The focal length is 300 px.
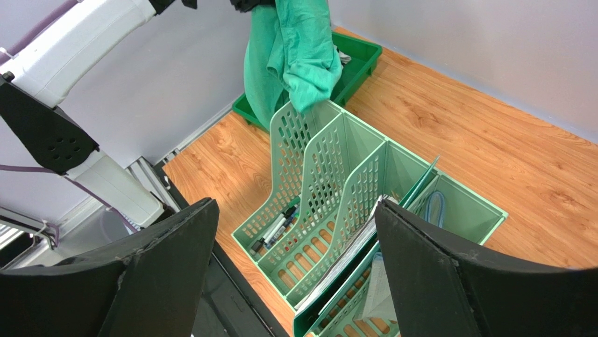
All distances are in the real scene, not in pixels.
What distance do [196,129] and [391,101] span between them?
56.9 cm

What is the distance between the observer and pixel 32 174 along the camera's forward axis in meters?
0.697

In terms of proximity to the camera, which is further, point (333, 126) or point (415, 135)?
point (415, 135)

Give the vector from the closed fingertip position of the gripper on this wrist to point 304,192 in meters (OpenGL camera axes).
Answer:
(0.016, -0.025, -0.355)

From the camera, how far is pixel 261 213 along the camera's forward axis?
618 mm

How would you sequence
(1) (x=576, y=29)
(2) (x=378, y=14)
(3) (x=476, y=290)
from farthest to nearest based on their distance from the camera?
(2) (x=378, y=14) > (1) (x=576, y=29) > (3) (x=476, y=290)

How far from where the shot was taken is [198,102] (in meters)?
0.879

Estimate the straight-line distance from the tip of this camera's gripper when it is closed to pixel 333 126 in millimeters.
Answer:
313

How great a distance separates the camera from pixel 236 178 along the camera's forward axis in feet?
2.504

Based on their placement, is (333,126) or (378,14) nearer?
(333,126)

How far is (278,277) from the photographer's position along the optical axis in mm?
609

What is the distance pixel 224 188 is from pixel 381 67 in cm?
54.6

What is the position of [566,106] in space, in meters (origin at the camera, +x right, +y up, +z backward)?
(0.560, 0.126, -0.614)

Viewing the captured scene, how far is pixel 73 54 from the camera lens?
357 millimetres

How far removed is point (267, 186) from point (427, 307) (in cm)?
65.4

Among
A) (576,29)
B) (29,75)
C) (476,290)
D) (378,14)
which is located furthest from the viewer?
(378,14)

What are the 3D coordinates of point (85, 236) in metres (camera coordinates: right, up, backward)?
(-0.543, -0.179, -0.773)

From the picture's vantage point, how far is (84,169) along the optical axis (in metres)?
0.429

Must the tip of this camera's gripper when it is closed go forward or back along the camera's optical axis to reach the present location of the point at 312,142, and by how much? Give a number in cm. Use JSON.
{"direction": "forward", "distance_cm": 28.1}

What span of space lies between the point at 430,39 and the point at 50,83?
2.558 feet

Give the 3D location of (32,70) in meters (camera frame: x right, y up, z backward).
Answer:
(-0.296, 0.109, -0.335)

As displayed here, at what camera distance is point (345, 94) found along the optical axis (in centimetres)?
75.4

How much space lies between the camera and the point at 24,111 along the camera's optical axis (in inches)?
13.21

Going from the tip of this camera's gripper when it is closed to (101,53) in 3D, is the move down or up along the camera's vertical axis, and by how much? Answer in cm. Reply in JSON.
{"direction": "up", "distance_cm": 16.2}

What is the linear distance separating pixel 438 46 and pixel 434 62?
5.1cm

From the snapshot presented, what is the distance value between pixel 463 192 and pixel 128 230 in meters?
0.750

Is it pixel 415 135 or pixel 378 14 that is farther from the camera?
pixel 378 14
